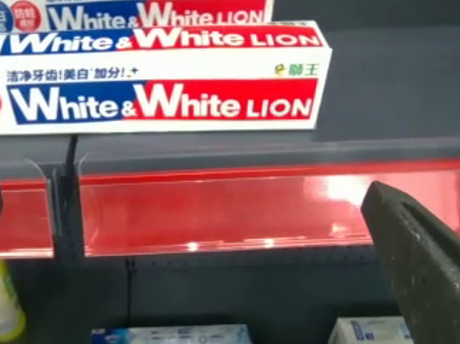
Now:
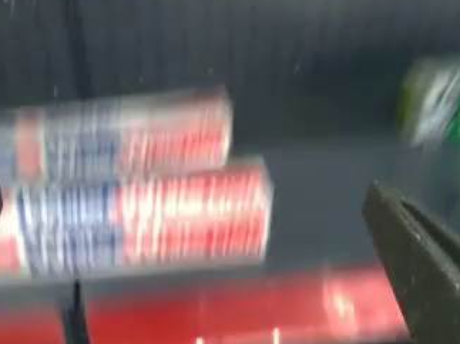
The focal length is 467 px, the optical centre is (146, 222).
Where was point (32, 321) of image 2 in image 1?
[12, 181]
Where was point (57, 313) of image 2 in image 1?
[45, 174]
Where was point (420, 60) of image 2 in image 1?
out of view
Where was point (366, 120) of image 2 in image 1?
[437, 6]
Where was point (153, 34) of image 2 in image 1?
out of view
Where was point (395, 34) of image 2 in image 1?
out of view
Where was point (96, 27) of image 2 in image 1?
out of view
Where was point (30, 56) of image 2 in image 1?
out of view
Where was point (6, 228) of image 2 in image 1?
out of view
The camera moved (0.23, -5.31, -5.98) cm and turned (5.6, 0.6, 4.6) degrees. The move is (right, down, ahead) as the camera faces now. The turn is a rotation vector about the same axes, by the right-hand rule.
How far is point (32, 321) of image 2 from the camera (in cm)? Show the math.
In image 1: (12, 181)
Lens distortion: small
With the camera's turn undone = (12, 181) rotated by (-5.6, -0.6, -4.6) degrees = (6, 238)
Disparity in y = 238 - 321 = -83 px
Pixels from centre = 238 - 222 = 16 px
Depth = (focal length * move down - pixels from centre * move ahead) / disparity = (467 * (-5.31) - 16 * (-5.98)) / (-83) = (-2479.77 - (-95.68)) / (-83) = -2384.09 / (-83) = 28.7 cm
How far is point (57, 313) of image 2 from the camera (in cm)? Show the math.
In image 1: (45, 174)
Lens distortion: small
With the camera's turn undone = (45, 174) rotated by (-5.6, -0.6, -4.6) degrees = (39, 228)
Disparity in y = 228 - 313 = -85 px
Pixels from centre = 228 - 222 = 6 px
Depth = (focal length * move down - pixels from centre * move ahead) / disparity = (467 * (-5.31) - 6 * (-5.98)) / (-85) = (-2479.77 - (-35.88)) / (-85) = -2443.89 / (-85) = 28.8 cm
